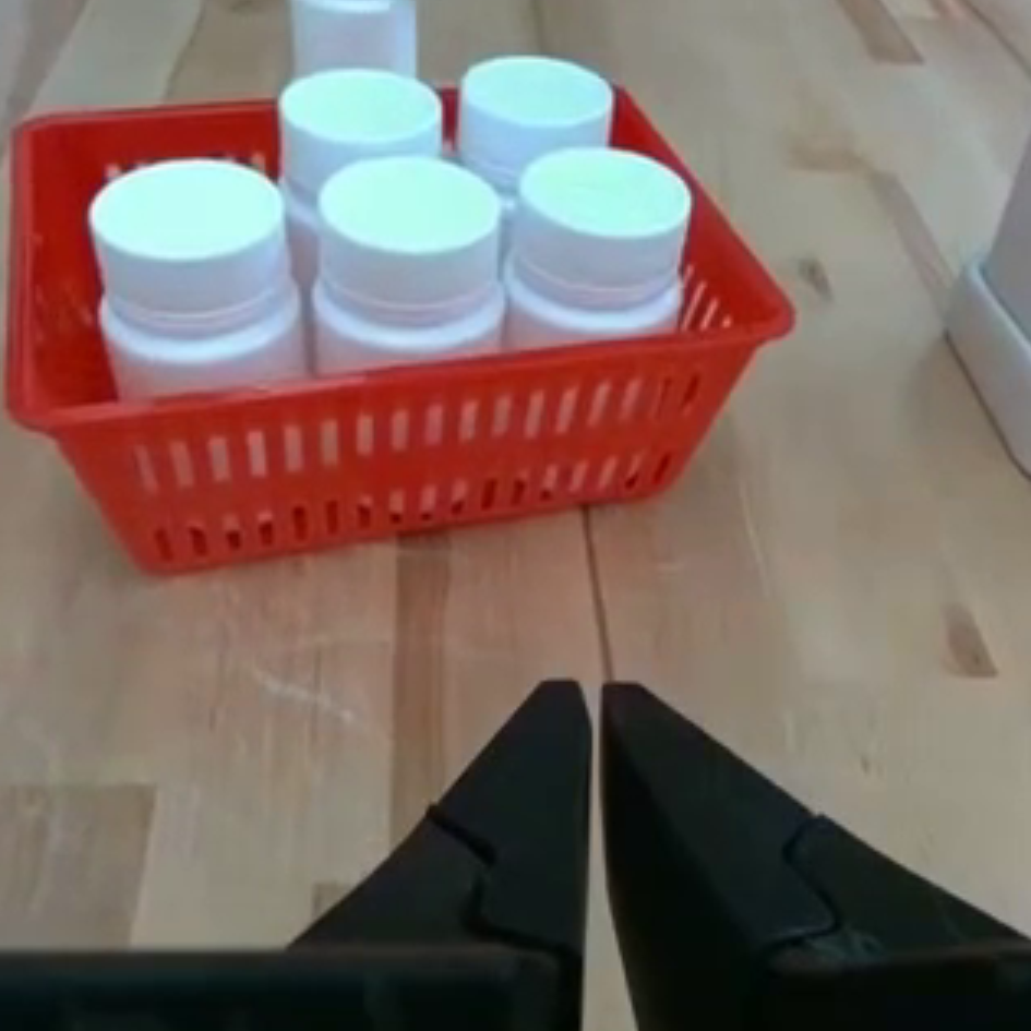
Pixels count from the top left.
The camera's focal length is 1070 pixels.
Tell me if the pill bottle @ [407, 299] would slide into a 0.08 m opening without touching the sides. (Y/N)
Y

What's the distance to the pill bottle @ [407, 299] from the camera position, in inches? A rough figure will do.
Its depth is about 8 in.

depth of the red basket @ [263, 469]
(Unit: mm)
Roughly 212 mm.

